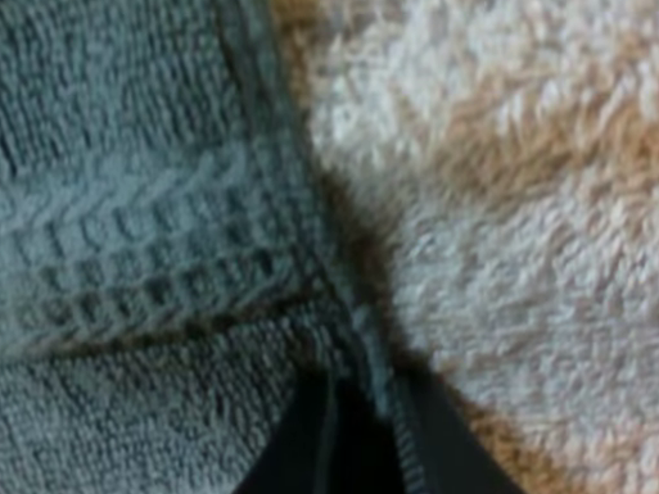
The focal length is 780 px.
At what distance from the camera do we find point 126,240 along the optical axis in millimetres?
119

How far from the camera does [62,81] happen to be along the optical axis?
0.113 meters

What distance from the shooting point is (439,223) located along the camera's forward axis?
4.02 inches

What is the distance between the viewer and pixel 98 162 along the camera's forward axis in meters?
0.117

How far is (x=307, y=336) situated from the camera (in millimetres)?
123

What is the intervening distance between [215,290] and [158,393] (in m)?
0.024

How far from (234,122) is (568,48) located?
0.046 meters

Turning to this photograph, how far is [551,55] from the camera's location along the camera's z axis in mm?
91

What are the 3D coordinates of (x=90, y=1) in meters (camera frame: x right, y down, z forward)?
(-0.033, -0.034, 0.108)

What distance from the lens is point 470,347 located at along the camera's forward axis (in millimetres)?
109

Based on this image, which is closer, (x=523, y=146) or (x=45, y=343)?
(x=523, y=146)

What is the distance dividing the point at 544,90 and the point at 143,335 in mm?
72

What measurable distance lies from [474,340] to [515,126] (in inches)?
1.22

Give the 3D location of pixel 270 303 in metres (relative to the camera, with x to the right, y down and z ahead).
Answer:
(-0.009, 0.009, 0.121)

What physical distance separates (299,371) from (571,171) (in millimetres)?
54

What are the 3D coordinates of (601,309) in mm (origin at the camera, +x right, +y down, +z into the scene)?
(35, 8, 102)

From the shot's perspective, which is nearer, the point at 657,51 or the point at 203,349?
the point at 657,51

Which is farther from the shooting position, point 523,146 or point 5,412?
point 5,412

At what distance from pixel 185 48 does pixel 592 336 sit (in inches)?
2.65

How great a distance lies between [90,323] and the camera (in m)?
0.125

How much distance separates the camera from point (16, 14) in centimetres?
11.0
